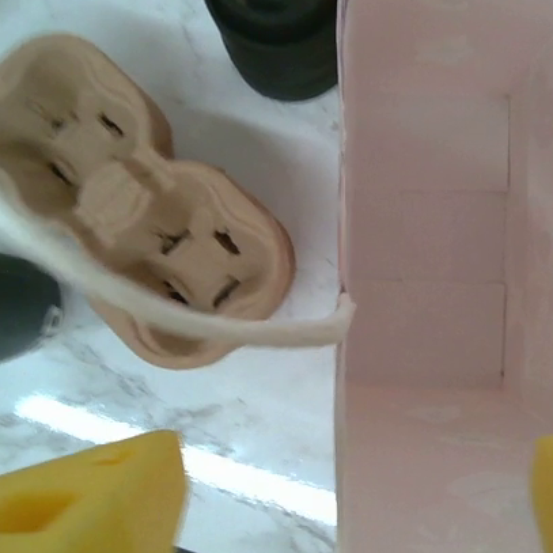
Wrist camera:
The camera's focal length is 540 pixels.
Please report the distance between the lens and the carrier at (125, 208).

Around 29.8 cm

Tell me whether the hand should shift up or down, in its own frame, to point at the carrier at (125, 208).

Down

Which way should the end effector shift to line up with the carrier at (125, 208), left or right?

Left

